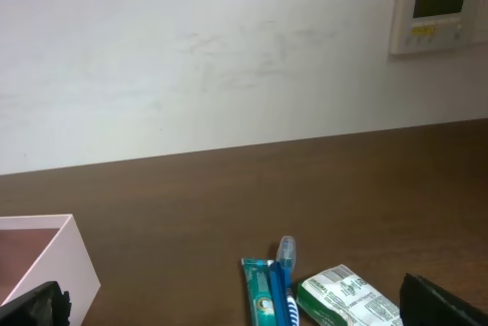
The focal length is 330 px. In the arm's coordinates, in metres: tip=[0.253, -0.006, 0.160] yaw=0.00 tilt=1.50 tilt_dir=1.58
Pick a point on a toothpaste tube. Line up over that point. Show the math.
Toothpaste tube: at (257, 266)
Going straight down, the gripper lands: below the image
Error right in the image ~ 0.021 m
Error up in the image ~ 0.180 m
Image right, in the arm's axes = (cos(yaw), sin(yaw)) = (cos(0.00), sin(0.00)) = (1.000, 0.000)
Image up, in the arm's axes = (-sin(yaw), cos(yaw)) = (0.000, 1.000)
Move = error right * image right + error up * image up = 0.021 * (1.000, 0.000) + 0.180 * (0.000, 1.000) = (0.021, 0.180) m
New position = tip + move = (0.253, -0.006) + (0.021, 0.180) = (0.274, 0.174) m
Length of the move = sqrt(0.021**2 + 0.180**2) = 0.181 m
Already lined up (within 0.02 m)? 0.181 >= 0.02, so no
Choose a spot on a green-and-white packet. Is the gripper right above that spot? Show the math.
Green-and-white packet: at (357, 315)
Going straight down, the gripper lands: below the image
Error right in the image ~ 0.090 m
Error up in the image ~ 0.100 m
Image right, in the arm's axes = (cos(yaw), sin(yaw)) = (cos(0.00), sin(0.00)) = (1.000, 0.000)
Image up, in the arm's axes = (-sin(yaw), cos(yaw)) = (0.000, 1.000)
Move = error right * image right + error up * image up = 0.090 * (1.000, 0.000) + 0.100 * (0.000, 1.000) = (0.090, 0.100) m
New position = tip + move = (0.253, -0.006) + (0.090, 0.100) = (0.343, 0.094) m
Length of the move = sqrt(0.090**2 + 0.100**2) = 0.135 m
Lined up (within 0.02 m)? 0.135 >= 0.02, so no
